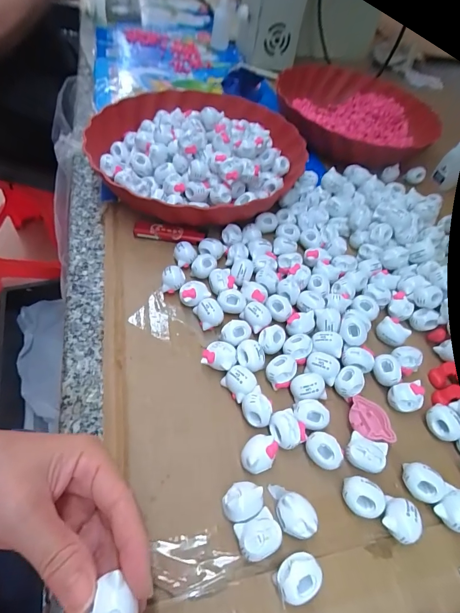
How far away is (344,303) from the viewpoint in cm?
31.2

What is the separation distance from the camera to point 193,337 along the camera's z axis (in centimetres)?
30.2

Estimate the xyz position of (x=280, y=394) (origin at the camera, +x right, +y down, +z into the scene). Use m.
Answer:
(0.041, 0.071, 0.281)

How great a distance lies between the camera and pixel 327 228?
1.226ft

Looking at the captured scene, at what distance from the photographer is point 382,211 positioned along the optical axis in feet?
1.227

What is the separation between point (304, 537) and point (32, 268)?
109.0 cm

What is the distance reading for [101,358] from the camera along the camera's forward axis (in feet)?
0.945

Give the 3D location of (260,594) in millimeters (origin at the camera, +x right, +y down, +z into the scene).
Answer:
(17, 165, 200)

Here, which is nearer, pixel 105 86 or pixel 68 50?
pixel 105 86

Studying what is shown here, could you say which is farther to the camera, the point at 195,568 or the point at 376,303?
the point at 376,303

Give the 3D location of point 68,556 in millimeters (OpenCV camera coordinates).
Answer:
(-76, 118, 164)

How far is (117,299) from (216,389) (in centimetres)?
12.5

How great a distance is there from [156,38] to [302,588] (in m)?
0.825

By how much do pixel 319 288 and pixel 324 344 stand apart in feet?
0.198

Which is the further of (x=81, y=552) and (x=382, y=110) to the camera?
(x=382, y=110)

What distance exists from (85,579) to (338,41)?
94.4 centimetres

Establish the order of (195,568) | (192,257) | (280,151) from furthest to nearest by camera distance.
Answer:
(280,151), (192,257), (195,568)

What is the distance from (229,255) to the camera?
13.42 inches

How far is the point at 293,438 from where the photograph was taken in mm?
242

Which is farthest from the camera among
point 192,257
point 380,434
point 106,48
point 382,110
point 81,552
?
point 106,48

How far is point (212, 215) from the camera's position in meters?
0.336

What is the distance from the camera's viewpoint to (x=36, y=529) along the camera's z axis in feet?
0.530

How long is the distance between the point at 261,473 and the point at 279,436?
2.8 cm
